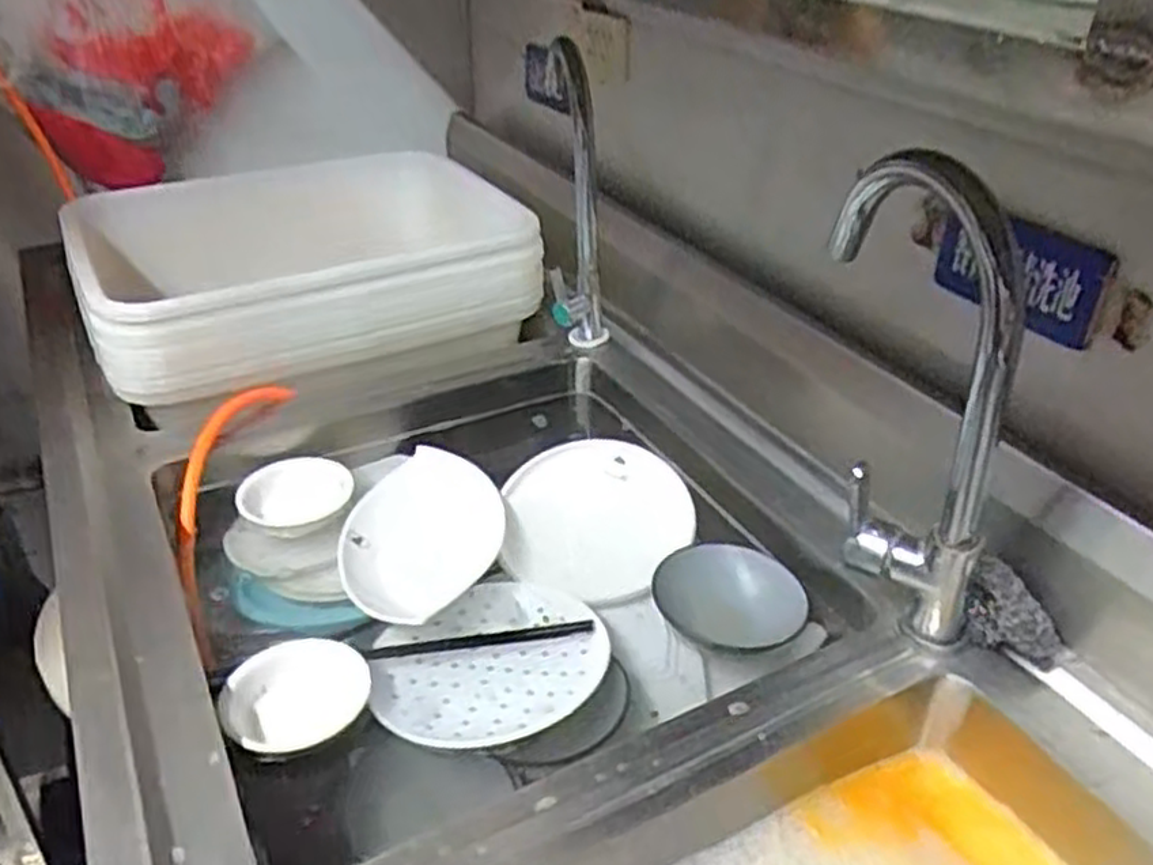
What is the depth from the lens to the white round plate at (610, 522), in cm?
94.4
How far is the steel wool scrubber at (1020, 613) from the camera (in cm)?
69.0
